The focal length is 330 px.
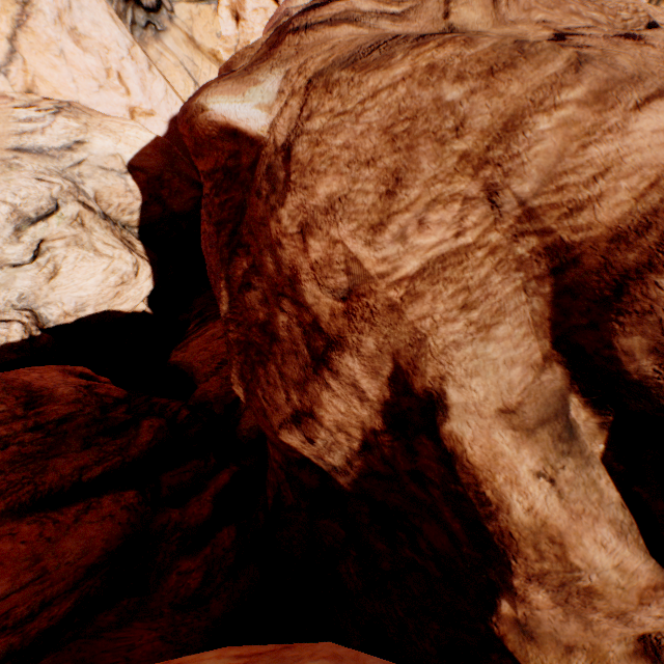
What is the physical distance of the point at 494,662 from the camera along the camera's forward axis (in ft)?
14.8

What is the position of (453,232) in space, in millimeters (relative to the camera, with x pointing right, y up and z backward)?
(1558, 1266, -4242)

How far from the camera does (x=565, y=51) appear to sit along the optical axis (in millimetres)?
4047

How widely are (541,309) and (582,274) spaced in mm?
559

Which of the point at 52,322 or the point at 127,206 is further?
the point at 127,206

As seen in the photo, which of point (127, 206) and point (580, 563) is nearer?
point (580, 563)

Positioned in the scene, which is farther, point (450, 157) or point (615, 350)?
point (450, 157)

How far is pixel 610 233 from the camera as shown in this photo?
3625 mm

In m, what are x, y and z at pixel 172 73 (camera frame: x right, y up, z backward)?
(-9.81, 15.95, -20.45)

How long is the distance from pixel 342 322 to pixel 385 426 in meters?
1.83

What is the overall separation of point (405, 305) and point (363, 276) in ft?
2.15

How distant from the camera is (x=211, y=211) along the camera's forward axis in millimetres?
7191

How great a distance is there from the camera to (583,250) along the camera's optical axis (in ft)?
12.3

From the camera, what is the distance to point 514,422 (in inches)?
156

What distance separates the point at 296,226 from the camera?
185 inches

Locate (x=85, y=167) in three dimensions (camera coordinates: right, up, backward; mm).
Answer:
(-8205, 5476, -11055)

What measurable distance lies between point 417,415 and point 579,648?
355 centimetres

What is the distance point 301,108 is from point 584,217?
393cm

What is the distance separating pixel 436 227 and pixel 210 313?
1400 cm

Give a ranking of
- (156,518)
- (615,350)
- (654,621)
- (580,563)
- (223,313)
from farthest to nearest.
(156,518) → (223,313) → (654,621) → (580,563) → (615,350)

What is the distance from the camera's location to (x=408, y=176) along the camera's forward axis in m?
4.23

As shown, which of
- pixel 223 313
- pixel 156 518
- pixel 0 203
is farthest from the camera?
pixel 0 203

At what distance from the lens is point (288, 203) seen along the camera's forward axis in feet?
15.5
